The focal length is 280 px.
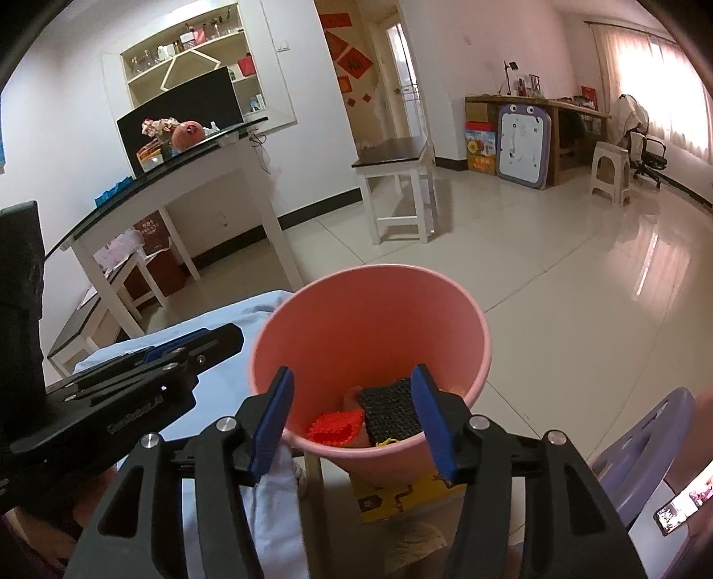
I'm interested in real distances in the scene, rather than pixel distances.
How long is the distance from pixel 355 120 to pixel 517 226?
7.835 feet

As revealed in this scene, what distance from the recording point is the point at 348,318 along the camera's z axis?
0.331 metres

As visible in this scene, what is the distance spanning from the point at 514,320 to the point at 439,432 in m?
0.926

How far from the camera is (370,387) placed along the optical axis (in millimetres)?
374

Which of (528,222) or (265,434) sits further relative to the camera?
(528,222)

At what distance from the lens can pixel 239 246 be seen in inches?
71.49

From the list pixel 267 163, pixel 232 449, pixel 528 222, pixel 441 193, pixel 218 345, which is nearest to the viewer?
pixel 232 449

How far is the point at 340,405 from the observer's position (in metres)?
0.358

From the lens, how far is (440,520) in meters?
0.335

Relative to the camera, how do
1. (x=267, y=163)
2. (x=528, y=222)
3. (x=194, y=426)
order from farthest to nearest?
(x=267, y=163)
(x=528, y=222)
(x=194, y=426)

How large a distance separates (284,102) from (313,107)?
0.208 meters

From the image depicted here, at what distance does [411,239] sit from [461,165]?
1449mm

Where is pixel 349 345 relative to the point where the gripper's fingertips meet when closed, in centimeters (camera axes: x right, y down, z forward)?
(-0.8, 1.8, 21.4)

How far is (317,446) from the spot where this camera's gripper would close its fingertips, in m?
0.071

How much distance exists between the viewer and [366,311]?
0.330 m

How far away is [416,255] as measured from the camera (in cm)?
127.1

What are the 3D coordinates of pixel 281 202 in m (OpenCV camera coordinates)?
(-0.519, -0.706, 1.817)

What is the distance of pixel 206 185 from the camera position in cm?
152.8

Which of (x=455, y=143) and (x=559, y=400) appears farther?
(x=455, y=143)

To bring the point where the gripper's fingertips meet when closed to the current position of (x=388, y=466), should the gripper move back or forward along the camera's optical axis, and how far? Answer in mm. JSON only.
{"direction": "forward", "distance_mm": 58}

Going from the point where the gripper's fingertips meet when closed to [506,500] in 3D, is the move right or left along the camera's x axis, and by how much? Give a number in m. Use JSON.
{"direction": "right", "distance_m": 0.033}

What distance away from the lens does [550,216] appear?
4.315 ft

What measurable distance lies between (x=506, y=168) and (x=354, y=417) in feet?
7.743

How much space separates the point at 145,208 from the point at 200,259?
1.295 m

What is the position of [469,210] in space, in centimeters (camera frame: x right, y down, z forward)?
(71.9, -57.6, 155.2)

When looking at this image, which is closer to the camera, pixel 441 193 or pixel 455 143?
pixel 441 193

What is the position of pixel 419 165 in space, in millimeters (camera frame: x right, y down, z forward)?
(285, -603, 1082)
